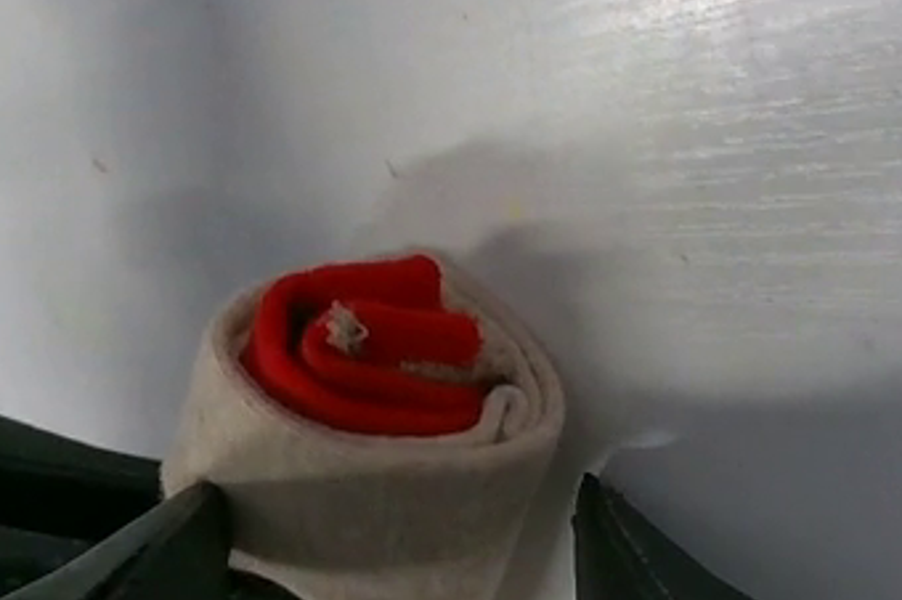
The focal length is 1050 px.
The red fabric — how wide is it in reality? [centimetres]
Around 3.0 centimeters
Taking depth into account, what's the distance between the red fabric seen at (x=346, y=335) and the beige sock seen at (x=393, y=532)? [centimetres]
Around 2.6 centimeters
Looking at this photo, what's the depth of the red fabric? [centimetres]
Around 13.0 centimeters
